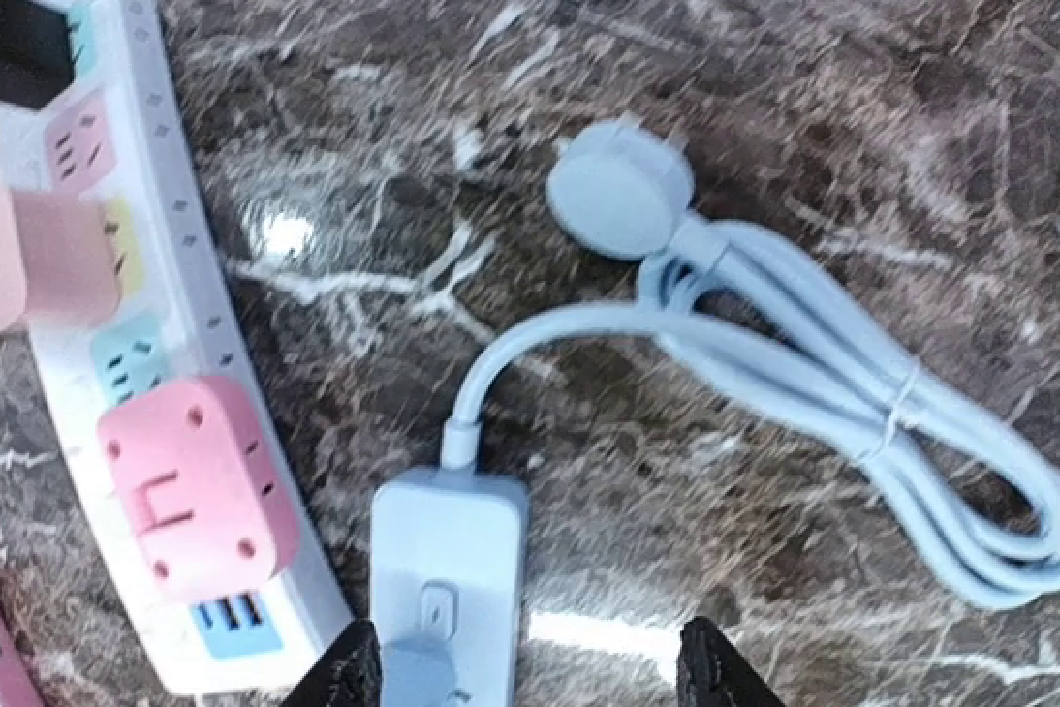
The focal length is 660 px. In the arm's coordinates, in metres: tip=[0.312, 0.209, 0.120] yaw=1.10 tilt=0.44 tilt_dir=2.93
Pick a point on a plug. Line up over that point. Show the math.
Plug: pixel (37, 254)
Spot straight below the gripper: (574, 475)
Error right in the picture ≈ -0.148 m
Error up in the picture ≈ 0.070 m
Picture right, in the arm's axes = (cos(yaw), sin(yaw)) = (cos(1.10), sin(1.10)) = (0.454, 0.891)
Picture up, in the arm's axes = (-sin(yaw), cos(yaw)) = (-0.891, 0.454)
Move = error right · picture right + error up · picture up = -0.148 · (0.454, 0.891) + 0.070 · (-0.891, 0.454) = (-0.130, -0.100) m
Target = tip + move = (0.312, 0.209) + (-0.130, -0.100) = (0.182, 0.109) m
Length of the move = √((-0.130)² + (-0.100)²) = 0.164 m
Lined up before the move (within 0.02 m)? 0.164 ≥ 0.02, so no
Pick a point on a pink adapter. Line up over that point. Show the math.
Pink adapter: pixel (202, 492)
Spot straight below the gripper: (574, 475)
Error right in the picture ≈ -0.102 m
Error up in the picture ≈ 0.001 m
Picture right, in the arm's axes = (cos(yaw), sin(yaw)) = (cos(1.10), sin(1.10)) = (0.454, 0.891)
Picture up, in the arm's axes = (-sin(yaw), cos(yaw)) = (-0.891, 0.454)
Move = error right · picture right + error up · picture up = -0.102 · (0.454, 0.891) + 0.001 · (-0.891, 0.454) = (-0.047, -0.090) m
Target = tip + move = (0.312, 0.209) + (-0.047, -0.090) = (0.265, 0.119) m
Length of the move = √((-0.047)² + (-0.090)²) = 0.102 m
Lined up before the move (within 0.02 m)? 0.102 ≥ 0.02, so no
